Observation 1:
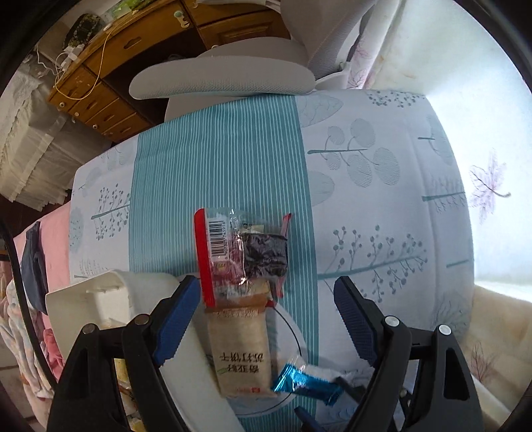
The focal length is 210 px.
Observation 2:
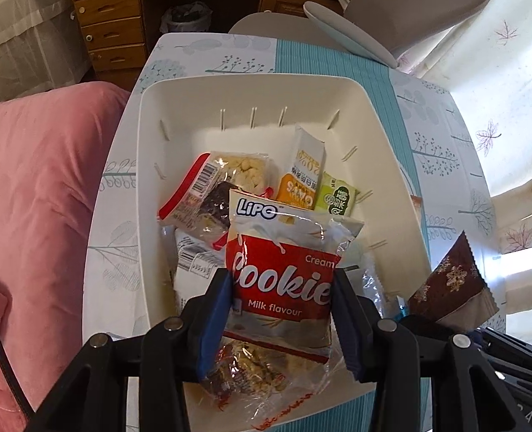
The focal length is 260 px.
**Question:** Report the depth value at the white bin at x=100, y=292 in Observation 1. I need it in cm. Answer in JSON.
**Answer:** {"answer_cm": 22.6}

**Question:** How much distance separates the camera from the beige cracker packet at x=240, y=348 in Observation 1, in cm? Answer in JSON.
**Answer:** {"answer_cm": 17.7}

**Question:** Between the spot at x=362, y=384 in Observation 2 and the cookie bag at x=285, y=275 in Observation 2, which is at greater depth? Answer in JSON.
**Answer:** {"answer": "spot at x=362, y=384 in Observation 2"}

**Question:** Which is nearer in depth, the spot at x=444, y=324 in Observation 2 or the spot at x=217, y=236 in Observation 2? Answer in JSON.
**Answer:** {"answer": "spot at x=444, y=324 in Observation 2"}

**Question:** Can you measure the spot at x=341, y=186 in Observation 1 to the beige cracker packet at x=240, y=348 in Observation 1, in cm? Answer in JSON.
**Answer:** {"answer_cm": 19.4}

